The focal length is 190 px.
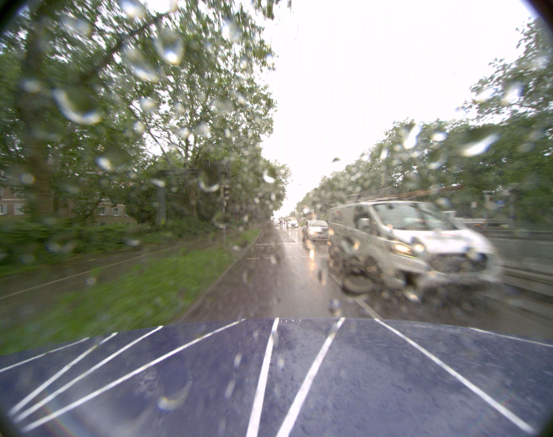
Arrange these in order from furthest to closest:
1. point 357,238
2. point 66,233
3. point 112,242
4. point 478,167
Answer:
point 478,167 → point 112,242 → point 66,233 → point 357,238

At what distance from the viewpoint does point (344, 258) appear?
17.4ft

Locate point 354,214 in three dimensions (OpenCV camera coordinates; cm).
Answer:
(205, -17, 515)

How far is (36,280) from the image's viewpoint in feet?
16.4

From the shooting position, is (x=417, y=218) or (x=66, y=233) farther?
(x=66, y=233)

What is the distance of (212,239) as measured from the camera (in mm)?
15050

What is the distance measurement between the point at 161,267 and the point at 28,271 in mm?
3800

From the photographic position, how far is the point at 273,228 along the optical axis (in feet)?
99.1

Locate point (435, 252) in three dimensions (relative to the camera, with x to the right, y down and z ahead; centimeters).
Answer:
(260, 53, 321)

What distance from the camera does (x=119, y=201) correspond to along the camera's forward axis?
88.4 ft

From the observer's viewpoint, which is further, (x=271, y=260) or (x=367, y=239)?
(x=271, y=260)

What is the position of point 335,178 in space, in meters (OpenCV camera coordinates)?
(20.76, -15.34, 70.15)

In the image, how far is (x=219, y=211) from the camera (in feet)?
84.8

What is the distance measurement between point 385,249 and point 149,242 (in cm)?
1230

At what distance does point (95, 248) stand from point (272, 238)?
439 inches

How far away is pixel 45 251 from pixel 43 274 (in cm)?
78

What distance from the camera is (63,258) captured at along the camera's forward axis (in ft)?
20.7

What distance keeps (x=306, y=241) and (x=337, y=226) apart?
7.76 meters

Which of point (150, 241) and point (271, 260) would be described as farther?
point (150, 241)

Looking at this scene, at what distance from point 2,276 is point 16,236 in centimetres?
102

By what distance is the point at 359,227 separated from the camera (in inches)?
169

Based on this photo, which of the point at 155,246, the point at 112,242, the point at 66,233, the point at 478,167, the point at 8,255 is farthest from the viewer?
the point at 478,167

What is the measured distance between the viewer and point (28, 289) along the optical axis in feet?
14.4
